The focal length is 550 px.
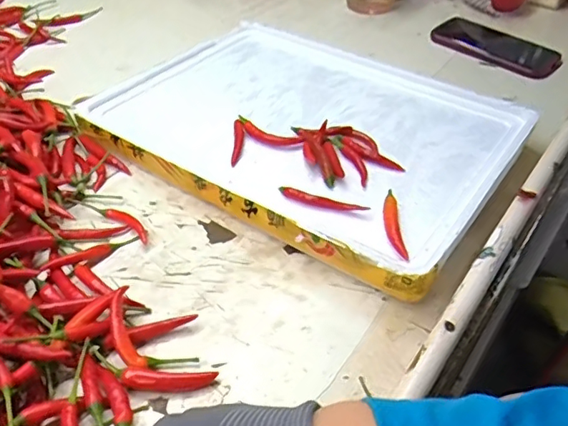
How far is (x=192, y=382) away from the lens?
377 millimetres

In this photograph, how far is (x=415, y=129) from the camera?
1.864 feet

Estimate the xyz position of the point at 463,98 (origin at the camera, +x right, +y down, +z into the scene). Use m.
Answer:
(0.201, -0.129, 0.618)

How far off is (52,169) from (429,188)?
14.10 inches

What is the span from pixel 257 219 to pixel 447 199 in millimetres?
168

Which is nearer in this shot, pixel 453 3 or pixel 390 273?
pixel 390 273

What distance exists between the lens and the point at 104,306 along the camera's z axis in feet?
1.312

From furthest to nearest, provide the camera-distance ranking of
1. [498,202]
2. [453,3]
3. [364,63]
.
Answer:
1. [453,3]
2. [364,63]
3. [498,202]

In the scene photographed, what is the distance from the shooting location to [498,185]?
1.698ft

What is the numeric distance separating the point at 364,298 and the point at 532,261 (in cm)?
60.9

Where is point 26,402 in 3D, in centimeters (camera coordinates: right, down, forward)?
(-17.0, 12.5, 36.5)

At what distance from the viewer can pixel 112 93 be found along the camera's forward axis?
60.5cm

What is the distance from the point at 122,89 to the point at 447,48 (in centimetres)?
45.6

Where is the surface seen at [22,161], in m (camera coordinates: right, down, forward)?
(-0.234, -0.046, 0.494)

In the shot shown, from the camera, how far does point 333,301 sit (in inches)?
17.18

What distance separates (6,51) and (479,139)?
0.597 m

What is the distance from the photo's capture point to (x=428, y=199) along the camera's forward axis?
0.488 meters

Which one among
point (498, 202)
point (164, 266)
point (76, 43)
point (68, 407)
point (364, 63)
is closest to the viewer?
point (68, 407)

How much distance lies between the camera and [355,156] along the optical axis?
53.0 centimetres

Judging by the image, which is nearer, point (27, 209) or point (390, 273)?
point (390, 273)

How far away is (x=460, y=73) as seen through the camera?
798mm

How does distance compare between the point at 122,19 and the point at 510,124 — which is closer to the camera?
the point at 510,124

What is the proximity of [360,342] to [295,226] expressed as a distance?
0.107 m
